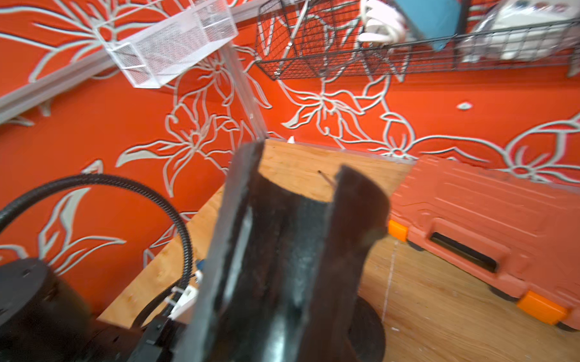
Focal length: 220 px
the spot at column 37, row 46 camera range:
393 millimeters
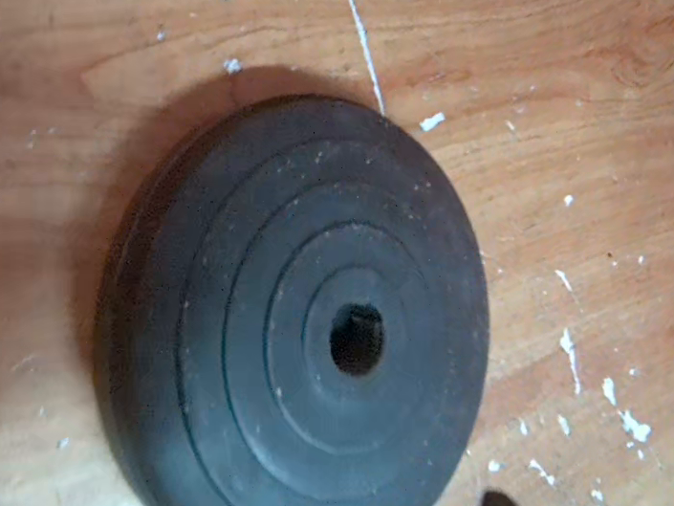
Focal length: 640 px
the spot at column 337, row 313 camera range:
168 millimeters
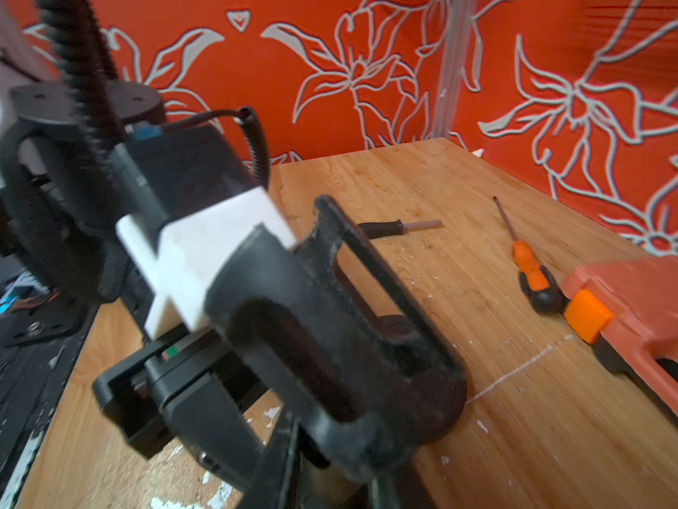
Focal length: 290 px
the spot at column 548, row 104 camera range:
519 millimeters
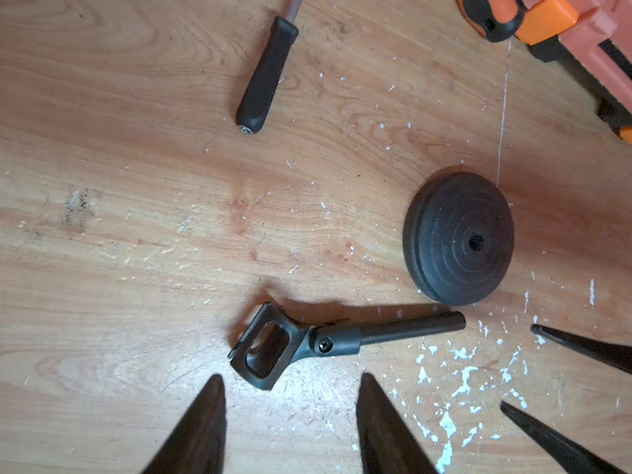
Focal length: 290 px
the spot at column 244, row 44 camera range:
201 millimeters
